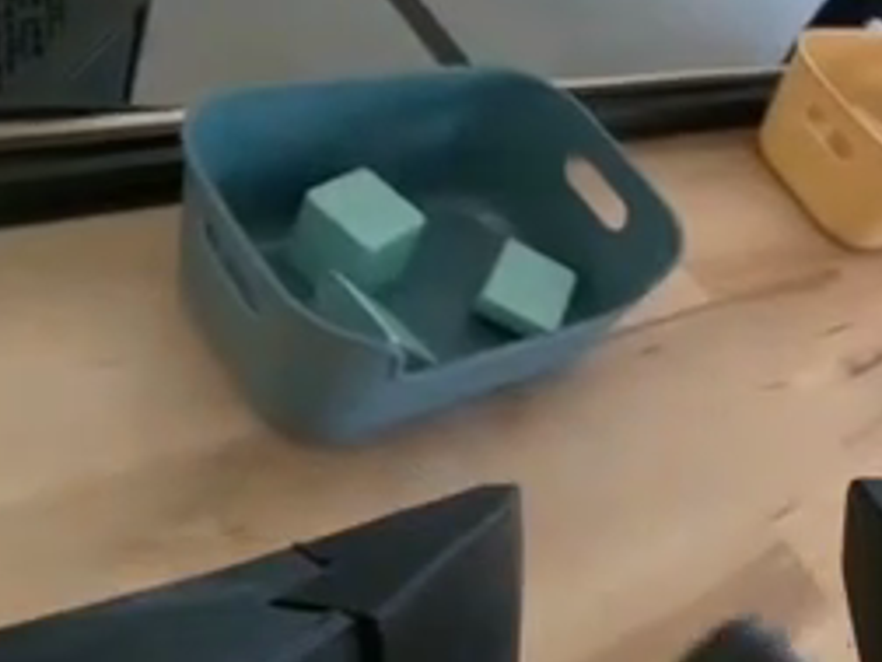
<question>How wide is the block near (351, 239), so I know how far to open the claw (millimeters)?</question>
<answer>39</answer>
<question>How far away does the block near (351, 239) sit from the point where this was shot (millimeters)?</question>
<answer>364</answer>
